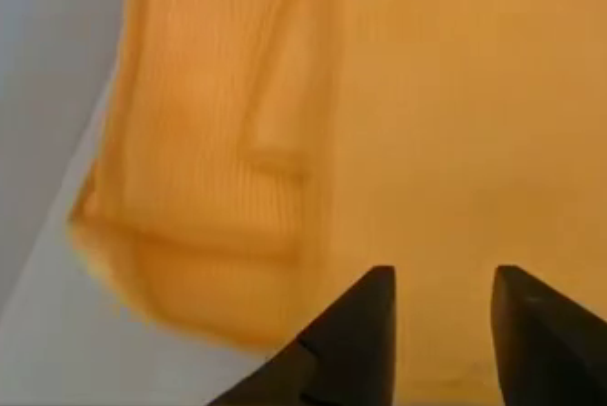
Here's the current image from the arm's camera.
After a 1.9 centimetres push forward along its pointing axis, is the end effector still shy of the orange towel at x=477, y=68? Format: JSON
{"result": true}
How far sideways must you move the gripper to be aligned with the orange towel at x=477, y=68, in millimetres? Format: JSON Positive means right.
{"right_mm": 11}
